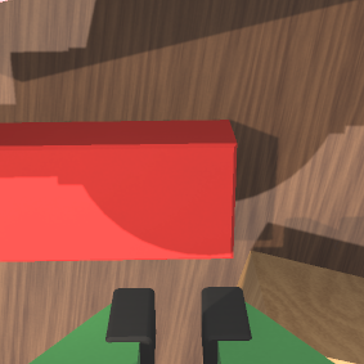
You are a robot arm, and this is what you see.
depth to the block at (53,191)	5.9 inches
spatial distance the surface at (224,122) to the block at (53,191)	2.1 inches
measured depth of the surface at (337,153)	6.8 inches
